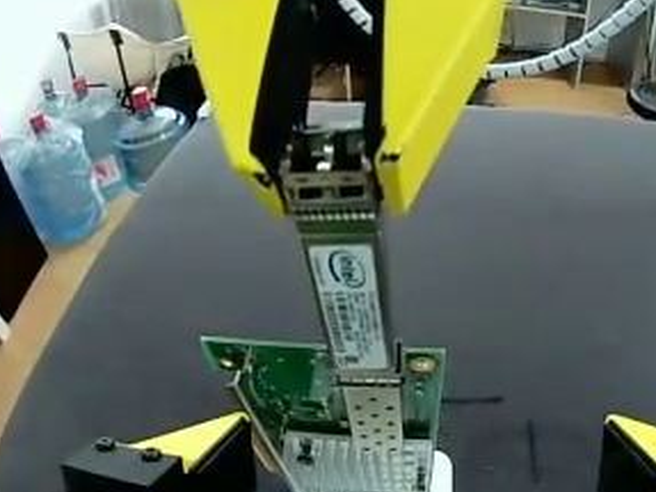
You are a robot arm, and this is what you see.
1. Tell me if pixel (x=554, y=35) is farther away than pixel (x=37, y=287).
Yes.
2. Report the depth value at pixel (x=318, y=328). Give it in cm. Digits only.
31.6
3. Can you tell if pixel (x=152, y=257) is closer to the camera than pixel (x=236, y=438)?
No.
